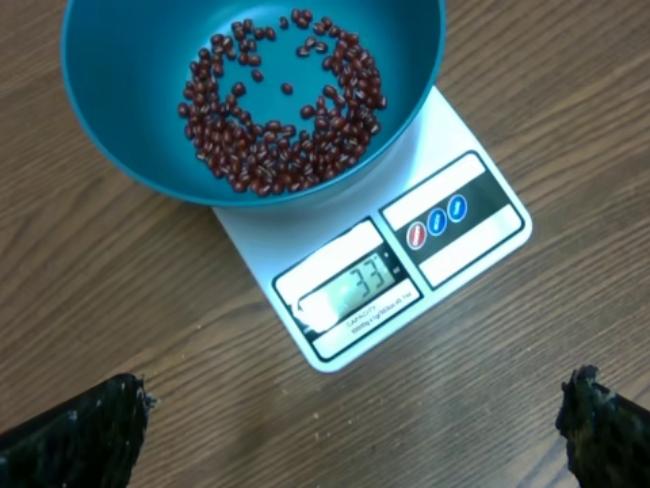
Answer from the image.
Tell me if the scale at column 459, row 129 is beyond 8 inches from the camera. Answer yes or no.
Yes
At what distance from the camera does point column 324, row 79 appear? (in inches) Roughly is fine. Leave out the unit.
10
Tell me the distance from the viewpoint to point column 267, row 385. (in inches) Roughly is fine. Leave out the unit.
10
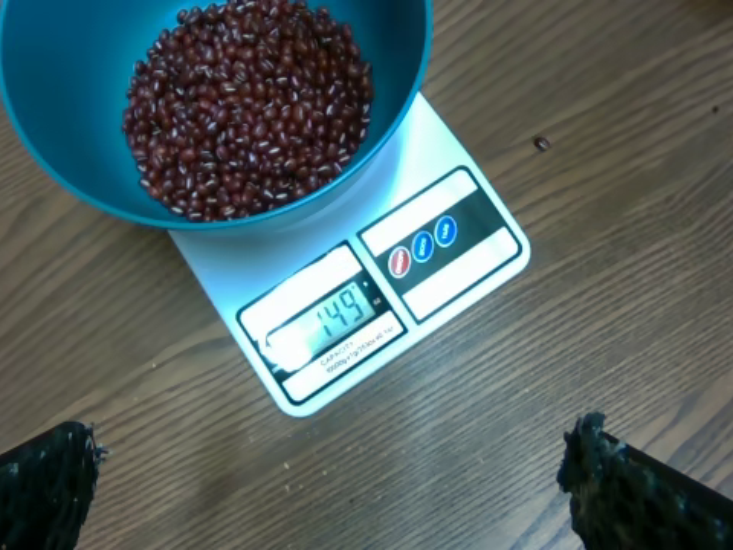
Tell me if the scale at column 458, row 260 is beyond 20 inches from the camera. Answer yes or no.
No
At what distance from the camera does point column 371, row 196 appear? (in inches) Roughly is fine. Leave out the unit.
10
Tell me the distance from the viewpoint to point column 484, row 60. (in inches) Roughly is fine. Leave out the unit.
12
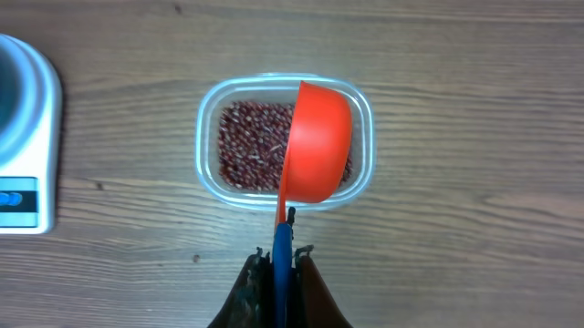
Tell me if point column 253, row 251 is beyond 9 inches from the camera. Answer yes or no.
Yes
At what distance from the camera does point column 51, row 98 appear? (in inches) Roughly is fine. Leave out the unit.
13
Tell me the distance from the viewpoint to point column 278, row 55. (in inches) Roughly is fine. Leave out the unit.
14
